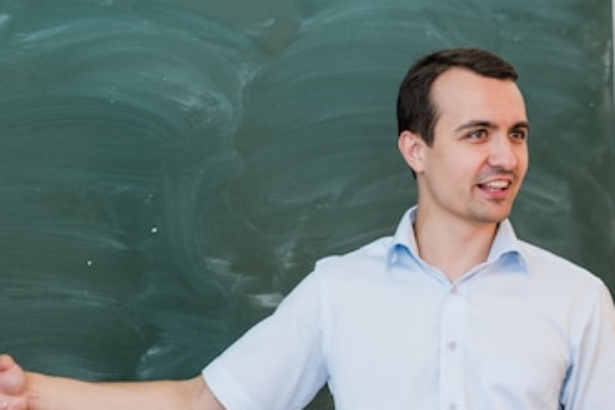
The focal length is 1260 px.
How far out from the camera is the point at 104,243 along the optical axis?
2578 mm

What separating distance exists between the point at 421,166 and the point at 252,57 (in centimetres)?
49

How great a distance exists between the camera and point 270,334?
8.06 ft

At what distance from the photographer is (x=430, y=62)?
8.34 ft

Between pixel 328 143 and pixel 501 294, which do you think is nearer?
pixel 501 294

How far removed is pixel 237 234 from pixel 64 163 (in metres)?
0.42

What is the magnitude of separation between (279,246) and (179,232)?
0.25 meters

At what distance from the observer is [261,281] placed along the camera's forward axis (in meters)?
2.77

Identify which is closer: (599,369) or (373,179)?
(599,369)

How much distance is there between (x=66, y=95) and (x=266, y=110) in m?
0.46

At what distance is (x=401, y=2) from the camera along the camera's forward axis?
9.80 ft

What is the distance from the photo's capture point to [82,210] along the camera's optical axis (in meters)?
2.56

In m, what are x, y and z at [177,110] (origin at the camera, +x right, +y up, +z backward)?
(-0.28, 0.20, -2.68)

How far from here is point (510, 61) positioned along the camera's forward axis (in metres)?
3.11

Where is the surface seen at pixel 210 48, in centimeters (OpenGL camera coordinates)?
(-21, 34, -273)

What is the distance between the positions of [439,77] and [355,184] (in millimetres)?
464

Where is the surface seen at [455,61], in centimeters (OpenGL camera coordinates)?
(29, 28, -251)

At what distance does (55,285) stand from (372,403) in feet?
2.24

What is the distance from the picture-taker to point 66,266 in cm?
254

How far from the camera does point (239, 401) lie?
96.4 inches

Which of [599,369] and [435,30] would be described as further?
[435,30]
